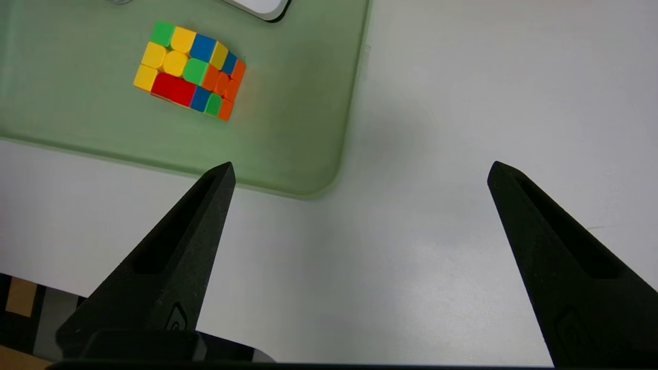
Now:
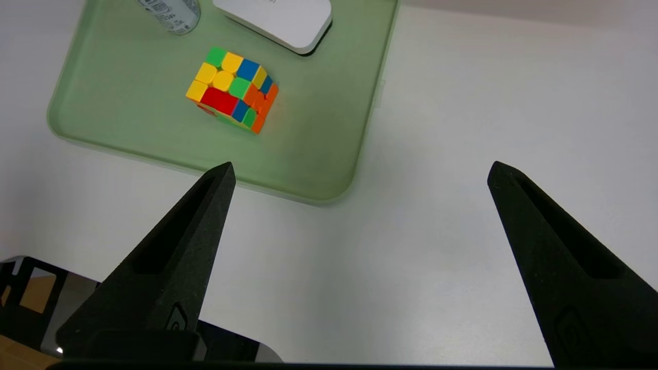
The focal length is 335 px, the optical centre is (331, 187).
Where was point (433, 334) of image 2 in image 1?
[436, 330]
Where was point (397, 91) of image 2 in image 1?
[385, 59]
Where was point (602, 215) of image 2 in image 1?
[622, 193]
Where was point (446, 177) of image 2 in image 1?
[446, 159]
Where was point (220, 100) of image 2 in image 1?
[174, 88]
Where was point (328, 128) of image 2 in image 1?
[307, 109]
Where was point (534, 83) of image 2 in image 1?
[547, 40]
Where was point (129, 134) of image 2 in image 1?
[81, 129]
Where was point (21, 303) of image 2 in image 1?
[7, 309]
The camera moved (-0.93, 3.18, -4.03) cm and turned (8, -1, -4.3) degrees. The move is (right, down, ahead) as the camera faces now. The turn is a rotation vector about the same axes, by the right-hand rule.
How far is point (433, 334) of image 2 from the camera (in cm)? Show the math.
Same point in image 1: (436, 330)
Lens distortion: small
With the camera's turn undone = (436, 330) rotated by (-8, 1, 4.3) degrees = (437, 399)
Disparity in y = 399 - 334 = 65 px
Pixels from centre = 399 - 187 = 212 px
Depth = (focal length · move down - pixels from centre · move ahead) / disparity = (335 · 3.18 - 212 · (-4.03)) / 65 = (1065.3 - (-854.36)) / 65 = 1919.66 / 65 = 29.5 cm
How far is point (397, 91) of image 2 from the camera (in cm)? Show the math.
Same point in image 1: (385, 59)
Lens distortion: small
With the camera's turn undone = (385, 59) rotated by (-8, 1, 4.3) degrees = (396, 114)
Disparity in y = 114 - 91 = 23 px
Pixels from centre = 114 - 187 = -73 px
Depth = (focal length · move down - pixels from centre · move ahead) / disparity = (335 · 3.18 - (-73) · (-4.03)) / 23 = (1065.3 - 294.19) / 23 = 771.11 / 23 = 33.5 cm
